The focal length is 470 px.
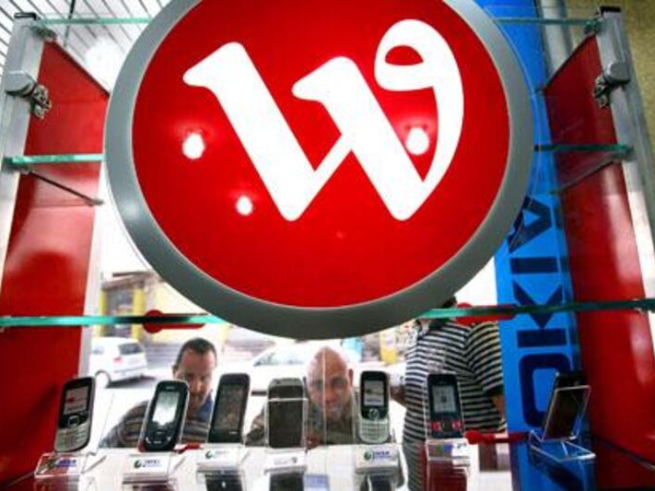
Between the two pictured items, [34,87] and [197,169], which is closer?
[197,169]

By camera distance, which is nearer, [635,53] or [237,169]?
[237,169]

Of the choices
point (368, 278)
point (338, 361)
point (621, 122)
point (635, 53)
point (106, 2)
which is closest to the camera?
point (368, 278)

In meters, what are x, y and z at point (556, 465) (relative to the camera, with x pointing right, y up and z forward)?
(0.42, -0.40, 0.84)

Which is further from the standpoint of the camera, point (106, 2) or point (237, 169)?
point (106, 2)

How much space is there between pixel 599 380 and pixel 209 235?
0.86 meters

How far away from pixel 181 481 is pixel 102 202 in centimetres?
69

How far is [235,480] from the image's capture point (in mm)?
822

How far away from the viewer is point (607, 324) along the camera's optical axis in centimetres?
95

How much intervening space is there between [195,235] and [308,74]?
326mm

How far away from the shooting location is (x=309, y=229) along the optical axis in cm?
73

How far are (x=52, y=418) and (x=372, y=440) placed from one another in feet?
2.22

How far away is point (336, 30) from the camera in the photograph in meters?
0.82

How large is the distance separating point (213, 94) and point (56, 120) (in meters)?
0.46

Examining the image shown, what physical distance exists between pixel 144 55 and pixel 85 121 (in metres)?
0.42

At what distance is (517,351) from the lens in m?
1.28

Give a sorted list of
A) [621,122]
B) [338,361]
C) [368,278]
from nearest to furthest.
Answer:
[368,278], [621,122], [338,361]

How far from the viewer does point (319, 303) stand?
70 cm

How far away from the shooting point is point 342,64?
0.79 m

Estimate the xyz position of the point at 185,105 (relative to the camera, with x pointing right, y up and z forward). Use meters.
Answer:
(-0.23, 0.23, 0.78)

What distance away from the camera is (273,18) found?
32.3 inches

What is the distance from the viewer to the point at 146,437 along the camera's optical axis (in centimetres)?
87

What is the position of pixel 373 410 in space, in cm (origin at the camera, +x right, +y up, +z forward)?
(9, -31, 89)
